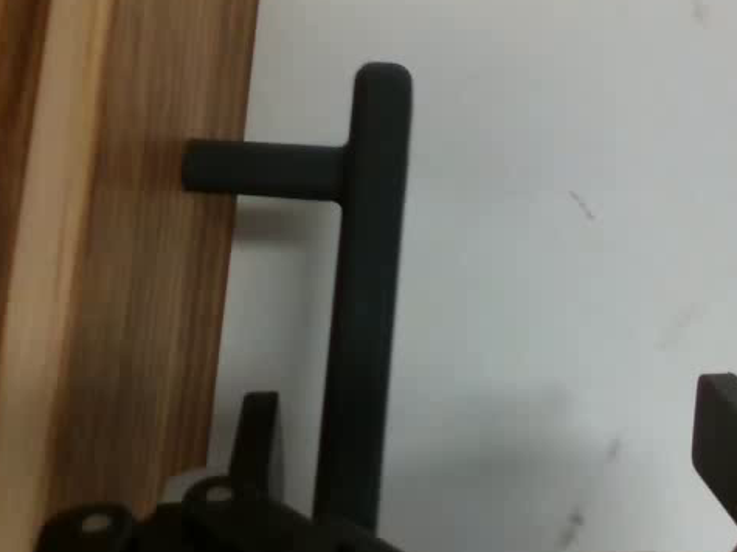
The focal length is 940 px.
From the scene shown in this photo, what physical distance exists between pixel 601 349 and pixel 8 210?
0.560 feet

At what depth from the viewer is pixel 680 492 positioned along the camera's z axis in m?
0.258

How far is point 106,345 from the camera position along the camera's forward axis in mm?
176

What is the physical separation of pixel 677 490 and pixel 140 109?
0.570ft

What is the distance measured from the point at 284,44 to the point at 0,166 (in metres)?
0.152

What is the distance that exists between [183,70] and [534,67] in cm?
11.7

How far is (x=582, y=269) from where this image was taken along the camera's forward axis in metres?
0.274

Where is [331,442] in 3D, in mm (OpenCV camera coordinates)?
(-8, 37, 205)

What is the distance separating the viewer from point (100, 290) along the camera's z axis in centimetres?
17.1

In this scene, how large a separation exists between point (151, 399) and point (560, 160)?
143 mm

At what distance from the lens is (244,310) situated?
28.1 centimetres

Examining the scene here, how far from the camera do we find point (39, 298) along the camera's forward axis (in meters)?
0.159

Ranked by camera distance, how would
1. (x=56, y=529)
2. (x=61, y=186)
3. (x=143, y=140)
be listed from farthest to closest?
(x=143, y=140) > (x=61, y=186) > (x=56, y=529)

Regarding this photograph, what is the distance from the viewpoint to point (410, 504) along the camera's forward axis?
0.866 ft

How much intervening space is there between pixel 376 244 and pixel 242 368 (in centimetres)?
8.3

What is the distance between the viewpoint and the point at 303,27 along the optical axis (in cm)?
29.8

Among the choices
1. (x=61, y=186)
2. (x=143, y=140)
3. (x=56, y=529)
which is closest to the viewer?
(x=56, y=529)

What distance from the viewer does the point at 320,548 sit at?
114 mm

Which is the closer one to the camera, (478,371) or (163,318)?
(163,318)

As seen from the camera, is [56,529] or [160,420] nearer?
[56,529]

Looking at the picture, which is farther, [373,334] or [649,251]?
[649,251]

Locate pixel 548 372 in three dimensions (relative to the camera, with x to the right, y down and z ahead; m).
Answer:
(0.051, 0.028, 0.269)

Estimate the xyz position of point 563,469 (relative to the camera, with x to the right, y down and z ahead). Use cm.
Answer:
(5.4, 5.4, 26.3)
